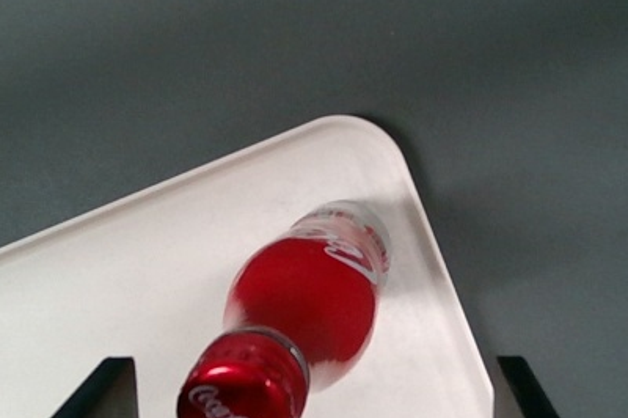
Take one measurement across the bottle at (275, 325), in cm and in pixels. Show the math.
Physical size ~ 4.7 cm
Endpoints: (231, 288), (338, 378)
Size in the image = sqrt((338 - 231)**2 + (378 - 288)**2) = 140 px
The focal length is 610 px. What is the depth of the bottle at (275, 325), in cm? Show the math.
Distance = focal length * physical size / size in the image = 610 * 4.7 / 140 = 20.5 cm
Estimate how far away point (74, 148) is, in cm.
32.7
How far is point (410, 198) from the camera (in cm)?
30.9
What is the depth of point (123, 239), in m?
0.327
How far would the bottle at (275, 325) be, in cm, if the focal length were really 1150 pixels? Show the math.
Distance = focal length * physical size / size in the image = 1150 * 4.7 / 140 = 38.6 cm
